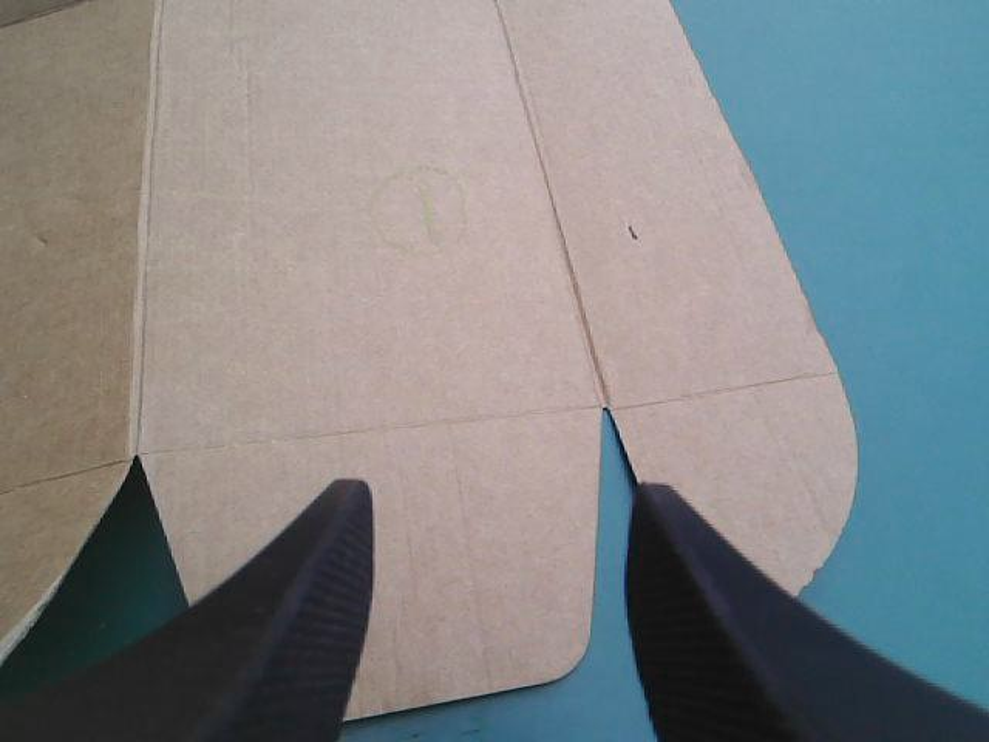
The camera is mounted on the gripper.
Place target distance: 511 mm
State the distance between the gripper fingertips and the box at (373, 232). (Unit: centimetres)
24.8

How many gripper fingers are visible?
Two gripper fingers.

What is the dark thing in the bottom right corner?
It is one of the gripper's dark fingers.

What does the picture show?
An unfolded brown cardboard box lies on a blue-green surface, with two dark gripper fingers in front of it.

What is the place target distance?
511 mm

